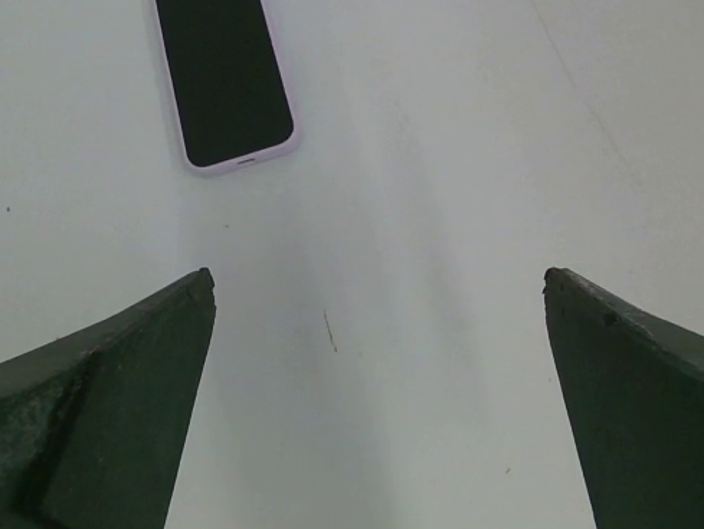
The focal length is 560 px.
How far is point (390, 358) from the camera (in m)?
0.320
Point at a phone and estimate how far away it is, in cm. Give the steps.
Position in the image: (235, 114)
Opposite edges: (172, 81), (274, 51)
Size in the image = √((274 − 172)² + (81 − 51)²) = 106 px
Real size ≈ 7.0 cm
Depth = focal length × real size / size in the image = 560 × 7.0 / 106 = 37.0 cm
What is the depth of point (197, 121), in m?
0.360
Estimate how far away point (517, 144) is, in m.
0.349
